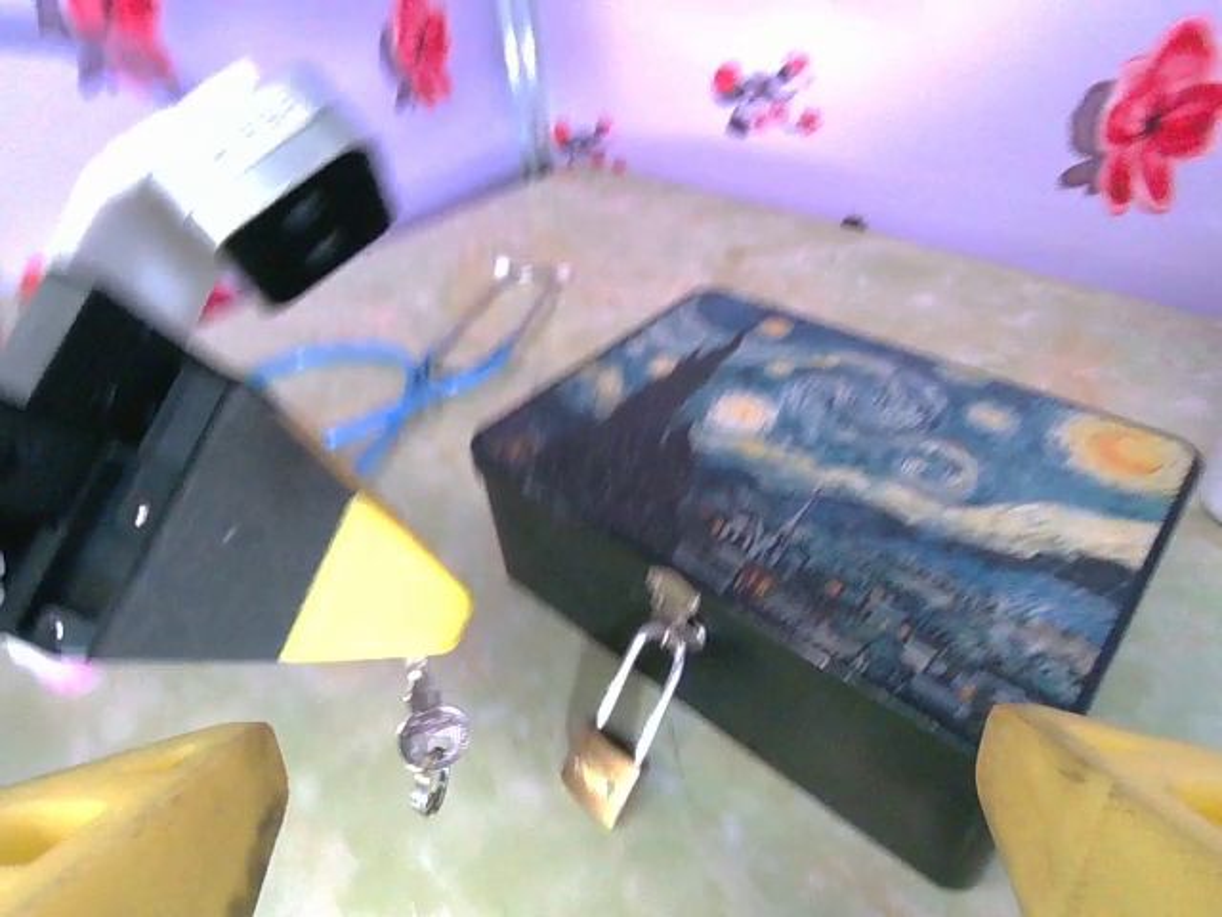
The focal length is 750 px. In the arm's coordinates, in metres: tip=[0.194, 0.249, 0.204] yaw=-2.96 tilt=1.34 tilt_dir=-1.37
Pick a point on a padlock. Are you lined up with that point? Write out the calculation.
Padlock: at (608, 765)
Spot straight below the gripper: below the image
Error right in the image ≈ -0.020 m
Error up in the image ≈ 0.096 m
Image right, in the arm's axes = (cos(yaw), sin(yaw)) = (cos(-2.96), sin(-2.96)) = (-0.984, -0.181)
Image up, in the arm's axes = (-sin(yaw), cos(yaw)) = (0.181, -0.984)
Move = error right × image right + error up × image up = -0.020 × (-0.984, -0.181) + 0.096 × (0.181, -0.984) = (0.037, -0.091) m
Goal = tip + move = (0.194, 0.249) + (0.037, -0.091) = (0.231, 0.158) m
Distance to move = √(0.037² + (-0.091)²) = 0.098 m
Lined up (within 0.02 m)? 0.098 ≥ 0.02, so no
